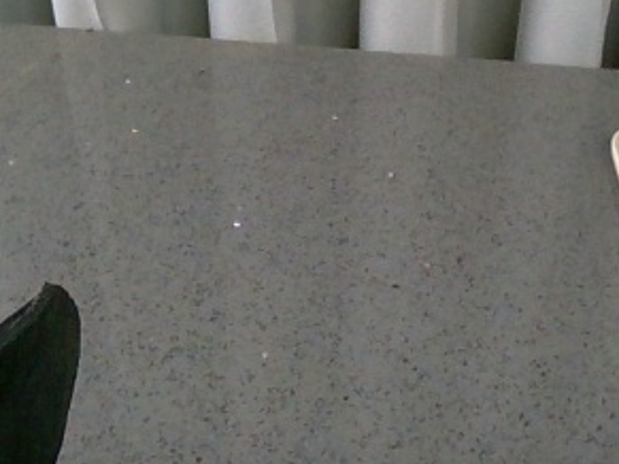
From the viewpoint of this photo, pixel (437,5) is 661 millimetres away.
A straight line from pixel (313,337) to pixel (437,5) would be 341 millimetres long.
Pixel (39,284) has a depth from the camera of 467 millimetres.
